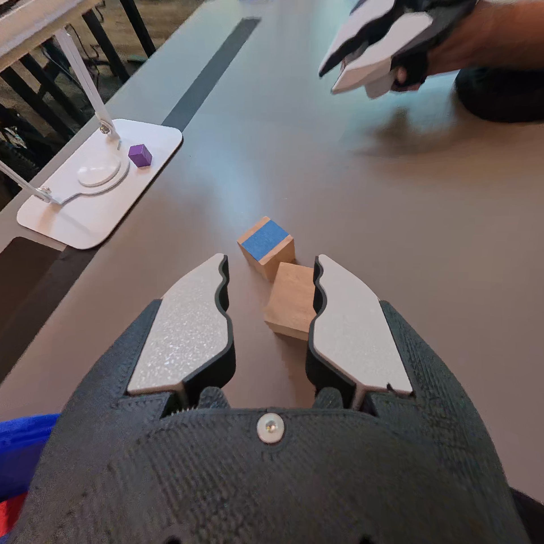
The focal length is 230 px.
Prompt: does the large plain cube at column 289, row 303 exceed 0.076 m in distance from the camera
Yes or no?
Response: yes

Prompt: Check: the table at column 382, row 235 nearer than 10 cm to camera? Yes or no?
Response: no

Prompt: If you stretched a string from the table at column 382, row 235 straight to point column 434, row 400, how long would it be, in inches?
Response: 8.2 in

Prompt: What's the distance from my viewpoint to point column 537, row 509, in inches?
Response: 5.4 in

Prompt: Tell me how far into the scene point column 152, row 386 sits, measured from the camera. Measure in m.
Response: 0.061 m

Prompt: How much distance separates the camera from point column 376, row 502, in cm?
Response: 4.0 cm

